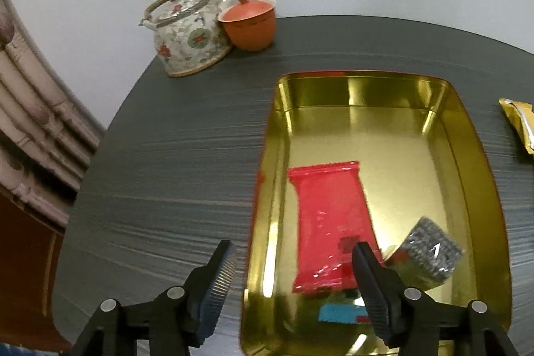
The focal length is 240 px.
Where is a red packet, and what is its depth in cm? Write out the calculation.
Location: (331, 215)
Edge pixels: (298, 231), (371, 222)
Size in pixels = √((371 − 298)² + (231 − 222)²) = 74 px
Real size ≈ 5.3 cm
Depth = focal length × real size / size in pixels = 240 × 5.3 / 74 = 17.2 cm
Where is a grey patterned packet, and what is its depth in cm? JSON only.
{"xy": [430, 250], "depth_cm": 11.4}
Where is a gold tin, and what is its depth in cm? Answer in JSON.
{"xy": [485, 167], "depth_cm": 14.7}
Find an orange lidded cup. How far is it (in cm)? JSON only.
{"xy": [251, 23], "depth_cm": 28.5}
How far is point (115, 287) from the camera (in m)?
0.185
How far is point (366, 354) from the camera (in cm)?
13.9
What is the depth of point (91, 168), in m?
0.277
